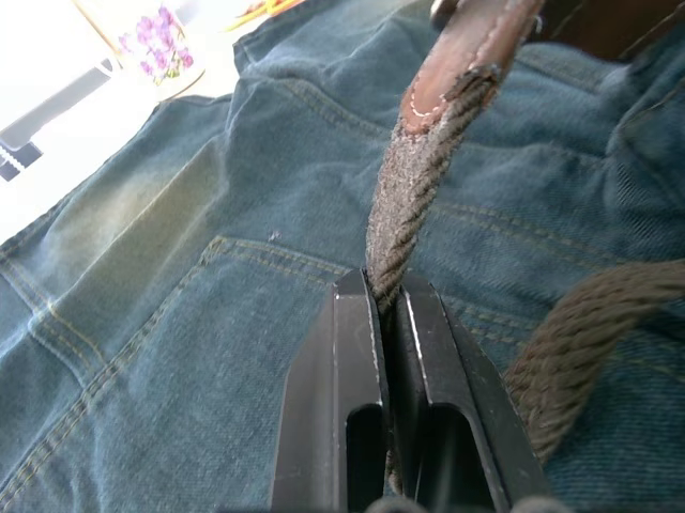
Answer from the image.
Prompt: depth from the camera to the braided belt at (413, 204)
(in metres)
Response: 0.072 metres

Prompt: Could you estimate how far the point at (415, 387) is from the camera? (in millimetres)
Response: 62 millimetres

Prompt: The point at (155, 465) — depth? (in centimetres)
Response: 15.1 centimetres

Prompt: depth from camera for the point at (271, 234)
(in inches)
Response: 8.0 inches

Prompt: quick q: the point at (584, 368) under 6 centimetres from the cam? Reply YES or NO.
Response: NO

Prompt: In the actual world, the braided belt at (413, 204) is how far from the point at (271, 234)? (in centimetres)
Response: 14.0 centimetres

